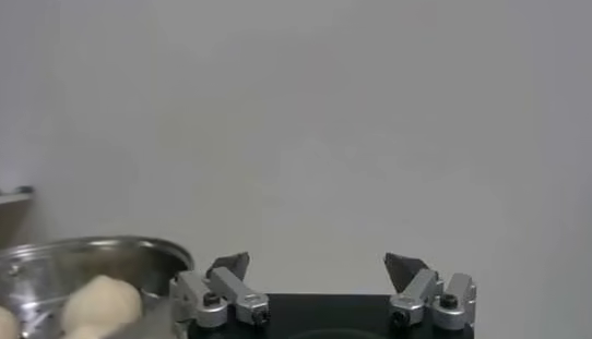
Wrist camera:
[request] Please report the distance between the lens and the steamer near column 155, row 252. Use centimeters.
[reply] 42.8 centimeters from the camera.
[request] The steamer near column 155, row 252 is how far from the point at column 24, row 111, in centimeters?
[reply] I'd say 73.6 centimeters.
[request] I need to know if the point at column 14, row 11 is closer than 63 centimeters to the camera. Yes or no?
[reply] No
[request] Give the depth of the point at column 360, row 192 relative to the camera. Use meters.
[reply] It's roughly 0.498 meters from the lens.
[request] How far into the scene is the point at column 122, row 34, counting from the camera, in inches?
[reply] I'd say 27.5 inches.
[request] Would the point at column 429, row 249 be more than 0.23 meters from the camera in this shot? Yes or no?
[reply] Yes
